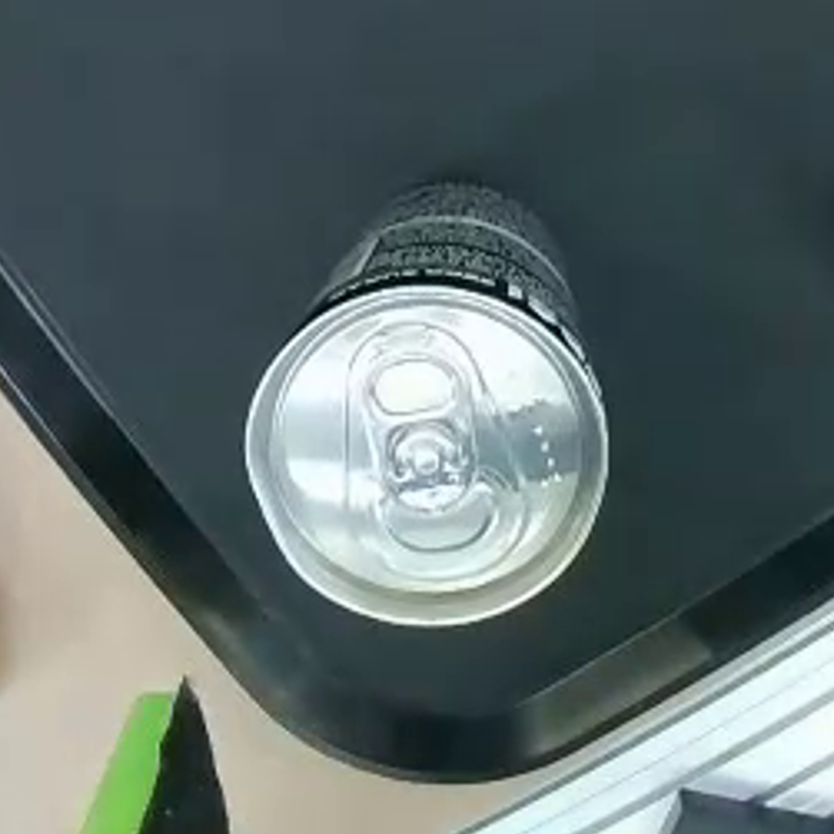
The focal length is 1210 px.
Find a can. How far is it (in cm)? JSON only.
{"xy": [426, 430], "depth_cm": 16.9}
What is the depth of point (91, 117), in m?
0.273
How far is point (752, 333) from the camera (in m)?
0.282
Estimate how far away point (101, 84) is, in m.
0.271
